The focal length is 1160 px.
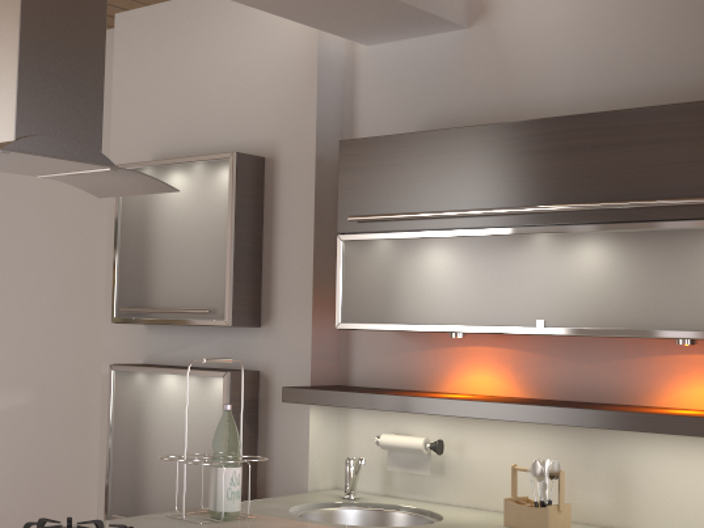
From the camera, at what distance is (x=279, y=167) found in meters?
4.04

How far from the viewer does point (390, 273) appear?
3553mm

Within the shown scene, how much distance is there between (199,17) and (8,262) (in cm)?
160

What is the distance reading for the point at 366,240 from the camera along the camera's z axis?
3.61m

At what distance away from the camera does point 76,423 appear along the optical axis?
15.8ft

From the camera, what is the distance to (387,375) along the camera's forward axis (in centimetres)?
391

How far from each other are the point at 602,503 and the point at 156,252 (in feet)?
5.72

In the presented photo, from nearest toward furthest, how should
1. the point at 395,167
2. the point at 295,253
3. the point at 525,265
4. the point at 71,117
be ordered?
the point at 71,117 < the point at 525,265 < the point at 395,167 < the point at 295,253

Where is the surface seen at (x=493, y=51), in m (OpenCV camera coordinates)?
(0.45, -0.67, 3.74)

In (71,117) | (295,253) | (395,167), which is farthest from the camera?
(295,253)

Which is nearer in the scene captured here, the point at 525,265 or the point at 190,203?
the point at 525,265

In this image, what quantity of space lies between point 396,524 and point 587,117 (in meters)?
1.39

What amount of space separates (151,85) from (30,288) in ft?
3.93

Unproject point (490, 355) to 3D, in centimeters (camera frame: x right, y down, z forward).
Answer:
(43, 28, 369)

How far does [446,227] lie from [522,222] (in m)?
0.24

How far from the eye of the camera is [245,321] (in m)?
3.99

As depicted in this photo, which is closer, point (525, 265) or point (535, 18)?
point (525, 265)

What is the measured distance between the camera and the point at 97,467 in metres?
4.73

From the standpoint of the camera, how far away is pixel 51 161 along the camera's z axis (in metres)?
2.53

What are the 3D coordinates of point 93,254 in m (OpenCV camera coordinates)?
(-1.09, -0.04, 4.82)

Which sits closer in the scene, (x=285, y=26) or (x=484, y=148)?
(x=484, y=148)

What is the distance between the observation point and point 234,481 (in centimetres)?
325

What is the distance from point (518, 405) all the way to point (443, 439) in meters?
0.54
